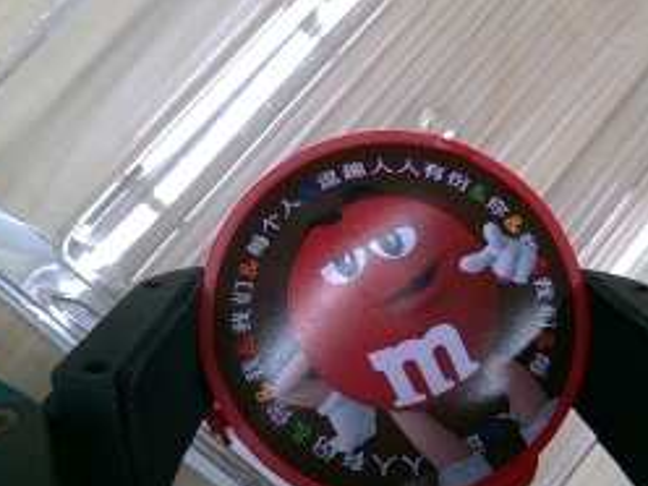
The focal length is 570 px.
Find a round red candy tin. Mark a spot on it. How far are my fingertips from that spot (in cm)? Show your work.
Where the fingertips would meet: at (403, 318), depth: about 11.2 cm
Round red candy tin: at (393, 327), depth: about 9.0 cm
Ahead = object depth - fingertip depth = 9.0 - 11.2 = -2.2 cm
Right of the fingertips: about -0.3 cm
Down from the fingertips: about 0.1 cm
Total distance = sqrt(ahead^2 + right^2 + down^2) = sqrt((-2.2)^2 + (-0.3)^2 + 0.1^2) = 2.2 cm
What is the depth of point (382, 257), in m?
0.092
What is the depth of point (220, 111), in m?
0.210
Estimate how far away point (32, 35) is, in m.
0.207
